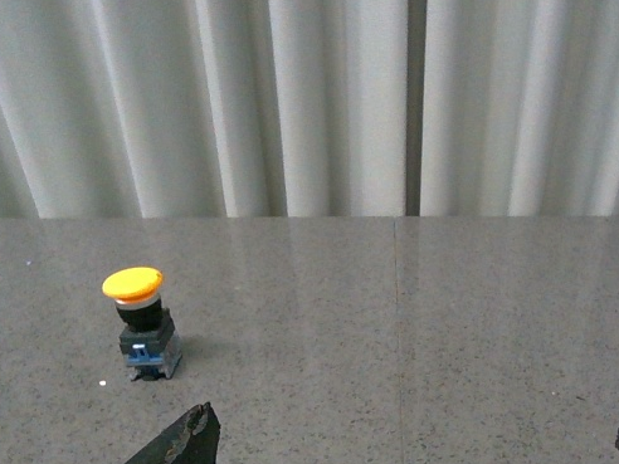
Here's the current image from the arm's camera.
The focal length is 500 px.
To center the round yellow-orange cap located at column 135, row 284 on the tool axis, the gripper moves 16 centimeters left and 9 centimeters down.
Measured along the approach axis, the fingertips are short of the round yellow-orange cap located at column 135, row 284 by 22 centimeters.
